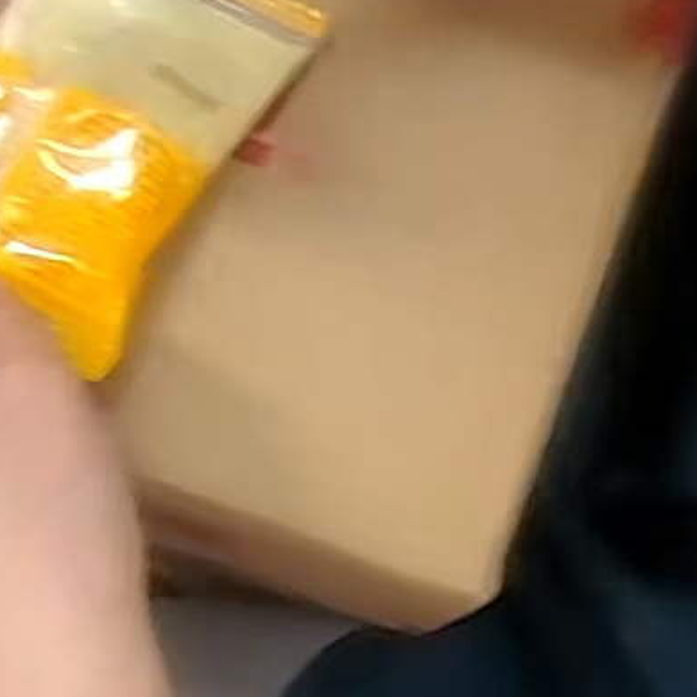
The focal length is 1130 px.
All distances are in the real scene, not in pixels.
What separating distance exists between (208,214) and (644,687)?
0.244 metres

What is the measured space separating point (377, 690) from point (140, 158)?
0.780 ft

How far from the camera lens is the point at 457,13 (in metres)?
0.297

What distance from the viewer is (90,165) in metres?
0.269

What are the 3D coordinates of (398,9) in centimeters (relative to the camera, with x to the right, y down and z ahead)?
(1.3, -8.9, 29.7)

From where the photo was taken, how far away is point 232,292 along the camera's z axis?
279mm

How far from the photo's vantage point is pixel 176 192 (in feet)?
0.891

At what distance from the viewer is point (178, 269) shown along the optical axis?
0.917ft

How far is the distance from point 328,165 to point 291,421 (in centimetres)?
6.7

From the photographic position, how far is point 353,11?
0.977ft

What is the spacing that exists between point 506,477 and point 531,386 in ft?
0.079

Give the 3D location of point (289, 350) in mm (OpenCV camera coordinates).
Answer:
(-14, 0, 277)

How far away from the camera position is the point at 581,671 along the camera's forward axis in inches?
16.30

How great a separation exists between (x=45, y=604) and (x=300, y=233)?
123 millimetres

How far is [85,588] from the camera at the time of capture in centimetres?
19.7

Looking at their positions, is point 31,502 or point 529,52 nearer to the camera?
point 31,502

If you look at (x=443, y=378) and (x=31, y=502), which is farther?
(x=443, y=378)

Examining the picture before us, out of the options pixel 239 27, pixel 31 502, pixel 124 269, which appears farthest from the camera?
pixel 239 27

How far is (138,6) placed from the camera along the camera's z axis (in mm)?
290

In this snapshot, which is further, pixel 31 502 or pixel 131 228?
pixel 131 228

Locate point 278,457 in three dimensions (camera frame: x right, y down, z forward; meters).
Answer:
(-0.017, 0.026, 0.268)

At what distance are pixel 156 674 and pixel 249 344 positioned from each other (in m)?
0.099

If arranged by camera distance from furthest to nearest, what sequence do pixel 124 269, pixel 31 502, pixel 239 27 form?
pixel 239 27 → pixel 124 269 → pixel 31 502
